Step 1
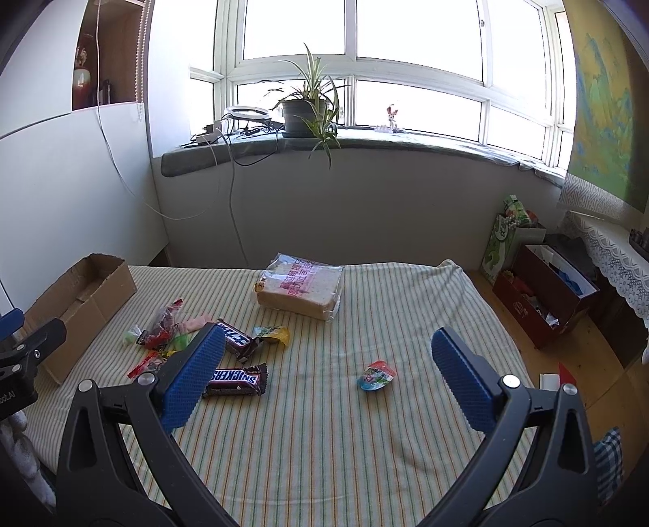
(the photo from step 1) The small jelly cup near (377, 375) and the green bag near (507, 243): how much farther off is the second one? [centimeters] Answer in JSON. {"estimate_cm": 44.5}
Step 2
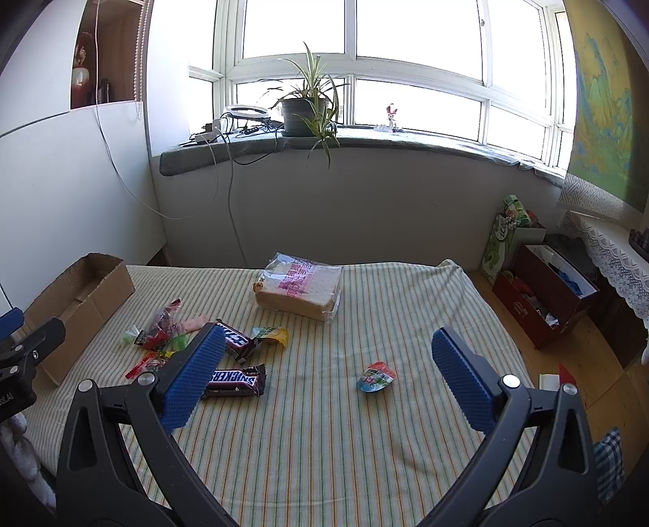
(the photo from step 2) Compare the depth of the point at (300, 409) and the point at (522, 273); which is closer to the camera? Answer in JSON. {"estimate": "point at (300, 409)"}
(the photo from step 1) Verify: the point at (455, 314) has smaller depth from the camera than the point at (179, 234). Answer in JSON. {"estimate": true}
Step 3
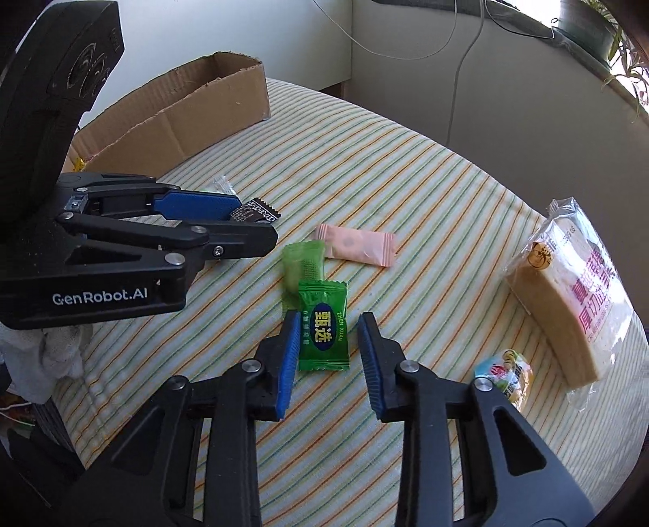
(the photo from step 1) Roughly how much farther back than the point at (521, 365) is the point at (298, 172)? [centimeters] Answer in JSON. {"estimate_cm": 43.8}
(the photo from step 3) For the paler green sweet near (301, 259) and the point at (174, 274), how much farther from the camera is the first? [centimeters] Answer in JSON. {"estimate_cm": 7.3}
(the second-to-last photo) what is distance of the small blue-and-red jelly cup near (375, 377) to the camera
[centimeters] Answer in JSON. {"estimate_cm": 22.8}
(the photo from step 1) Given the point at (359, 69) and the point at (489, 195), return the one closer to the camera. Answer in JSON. {"estimate": "point at (489, 195)"}
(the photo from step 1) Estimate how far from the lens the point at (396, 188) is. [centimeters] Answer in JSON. {"estimate_cm": 69.5}
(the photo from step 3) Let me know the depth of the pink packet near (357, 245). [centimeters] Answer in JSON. {"estimate_cm": 14.3}
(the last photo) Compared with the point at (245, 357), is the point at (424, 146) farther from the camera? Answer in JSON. {"estimate": true}
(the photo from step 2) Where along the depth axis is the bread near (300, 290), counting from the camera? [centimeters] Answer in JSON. {"estimate_cm": 32.0}
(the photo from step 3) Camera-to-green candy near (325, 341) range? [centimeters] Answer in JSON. {"estimate_cm": 11.6}
